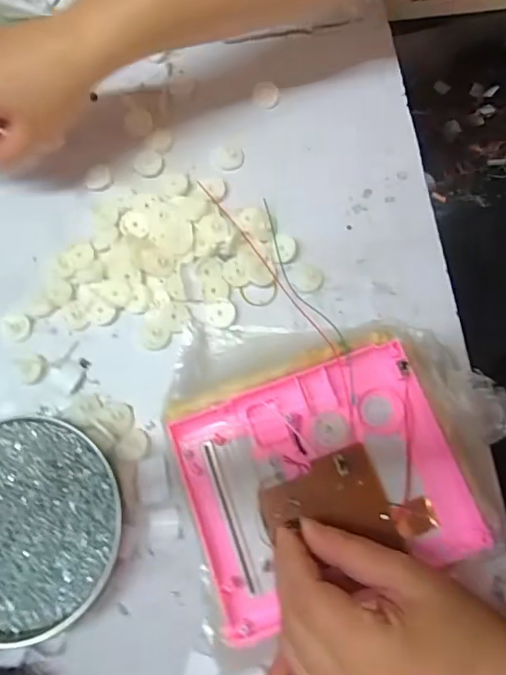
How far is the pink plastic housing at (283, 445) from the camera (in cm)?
31.5
